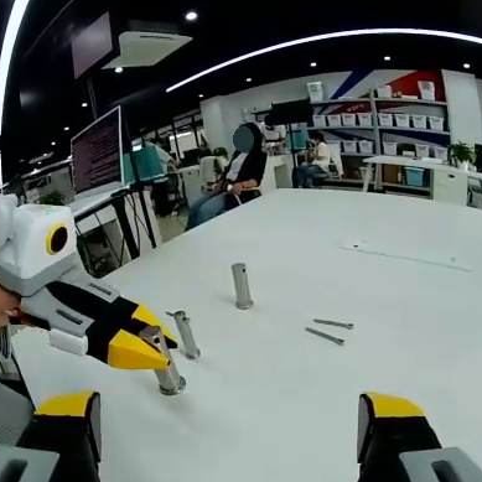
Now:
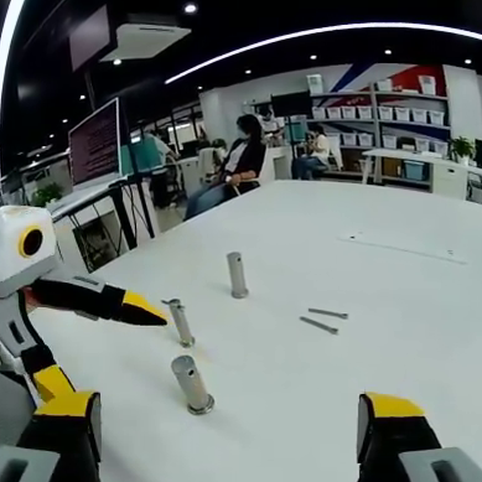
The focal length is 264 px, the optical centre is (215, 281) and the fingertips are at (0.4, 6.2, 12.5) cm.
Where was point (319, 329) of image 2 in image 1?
[325, 340]
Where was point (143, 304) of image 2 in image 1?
[149, 318]
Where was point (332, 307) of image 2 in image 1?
[338, 318]
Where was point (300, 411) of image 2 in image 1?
[305, 421]
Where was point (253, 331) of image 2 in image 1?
[258, 342]
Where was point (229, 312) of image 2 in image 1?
[234, 323]
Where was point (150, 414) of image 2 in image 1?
[153, 420]
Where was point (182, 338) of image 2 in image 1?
[188, 350]
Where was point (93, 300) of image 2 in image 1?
[104, 311]
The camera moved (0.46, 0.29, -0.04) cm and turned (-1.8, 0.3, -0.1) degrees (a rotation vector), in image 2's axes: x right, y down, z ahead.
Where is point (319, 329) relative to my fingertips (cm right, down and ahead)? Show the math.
Match in image 1: (325, 340)
Lens distortion: too large to triangulate
Depth ≈ 29.1 cm
Right of the camera ≈ 12.2 cm
Down from the camera ≈ 5.7 cm
Offset = (right, down, depth) - fingertips = (12.2, 5.7, 29.1) - (0.4, 6.2, 12.5) = (11.8, -0.5, 16.6) cm
Between the fingers? no
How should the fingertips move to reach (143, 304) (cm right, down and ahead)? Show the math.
Match in image 1: (149, 318)
Lens distortion: small
Without the rotation = (149, 318) rotated by (1.8, -0.3, 0.1) degrees = (148, 310)
Parallax in y = 310 - 304 = 6 px, too small to triangulate
Depth ≈ 24.5 cm
Right of the camera ≈ -7.0 cm
Down from the camera ≈ 2.2 cm
Offset = (right, down, depth) - fingertips = (-7.0, 2.2, 24.5) - (0.4, 6.2, 12.5) = (-7.4, -4.0, 12.0) cm
Between the fingers? no
